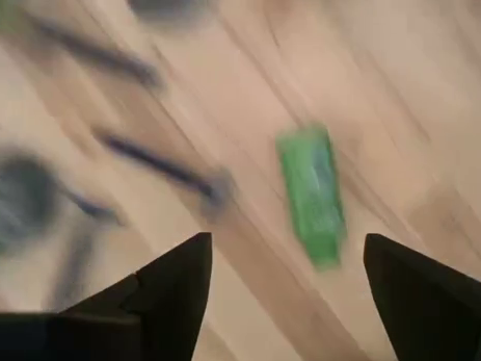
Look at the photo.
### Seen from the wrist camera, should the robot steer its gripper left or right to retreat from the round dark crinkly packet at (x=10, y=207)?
right

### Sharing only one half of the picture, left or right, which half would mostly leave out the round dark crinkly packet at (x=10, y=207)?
right

